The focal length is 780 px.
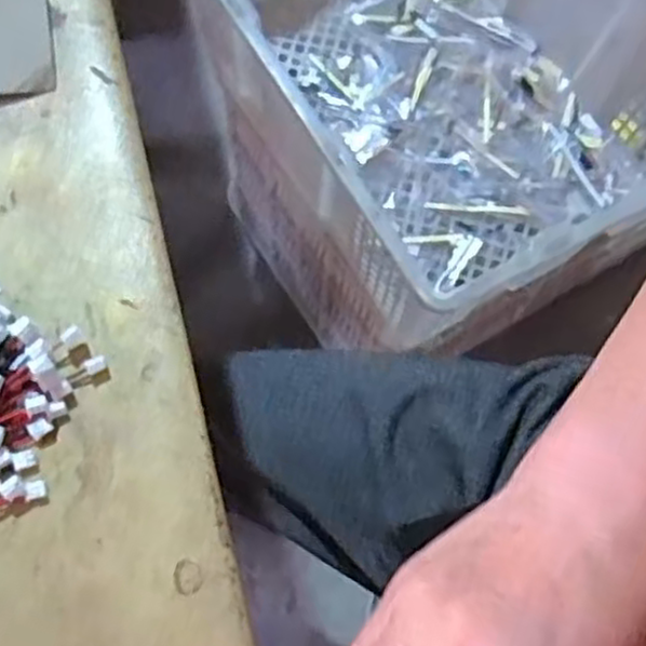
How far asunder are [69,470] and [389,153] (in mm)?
581

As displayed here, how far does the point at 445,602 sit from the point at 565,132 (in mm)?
677

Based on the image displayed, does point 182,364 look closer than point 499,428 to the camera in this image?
Yes

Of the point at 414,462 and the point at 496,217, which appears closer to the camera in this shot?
the point at 414,462

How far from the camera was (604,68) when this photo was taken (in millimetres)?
825

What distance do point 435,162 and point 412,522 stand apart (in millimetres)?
430

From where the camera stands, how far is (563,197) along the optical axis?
809 millimetres

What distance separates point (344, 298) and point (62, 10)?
59.7cm

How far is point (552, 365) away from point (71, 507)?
0.327 metres

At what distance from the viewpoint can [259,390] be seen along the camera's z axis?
55.0cm

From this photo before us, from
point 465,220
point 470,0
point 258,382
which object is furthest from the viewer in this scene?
point 470,0

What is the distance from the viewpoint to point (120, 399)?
0.309m

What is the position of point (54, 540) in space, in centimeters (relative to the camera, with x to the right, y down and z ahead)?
(-10.2, 8.3, 28.7)

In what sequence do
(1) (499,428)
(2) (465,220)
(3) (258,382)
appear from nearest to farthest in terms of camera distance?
1. (1) (499,428)
2. (3) (258,382)
3. (2) (465,220)

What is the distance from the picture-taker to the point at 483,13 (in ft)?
2.967

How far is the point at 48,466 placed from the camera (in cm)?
29.8

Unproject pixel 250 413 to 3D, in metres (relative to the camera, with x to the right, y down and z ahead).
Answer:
(-0.052, 0.064, 0.548)

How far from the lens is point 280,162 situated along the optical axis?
0.853 metres

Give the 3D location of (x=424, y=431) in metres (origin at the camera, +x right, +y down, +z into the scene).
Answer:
(0.064, 0.069, 0.500)

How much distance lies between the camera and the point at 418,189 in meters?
0.807

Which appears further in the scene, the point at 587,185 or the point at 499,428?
the point at 587,185

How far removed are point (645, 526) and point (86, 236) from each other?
0.242 meters

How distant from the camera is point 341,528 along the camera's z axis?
523mm
